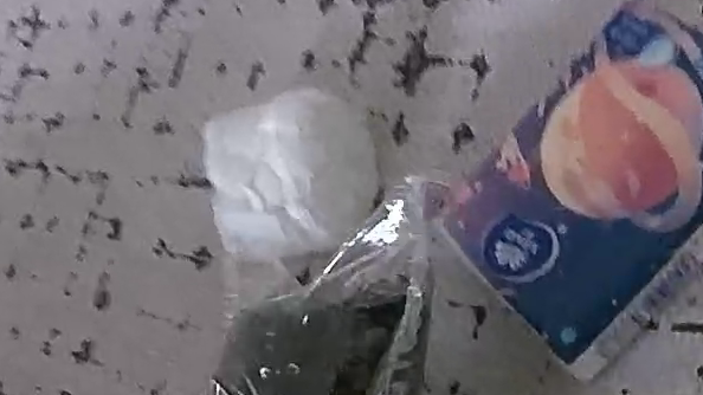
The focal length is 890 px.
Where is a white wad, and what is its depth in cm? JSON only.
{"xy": [292, 172], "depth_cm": 22.0}
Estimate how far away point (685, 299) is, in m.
0.172
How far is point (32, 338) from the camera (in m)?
0.301
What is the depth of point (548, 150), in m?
0.185
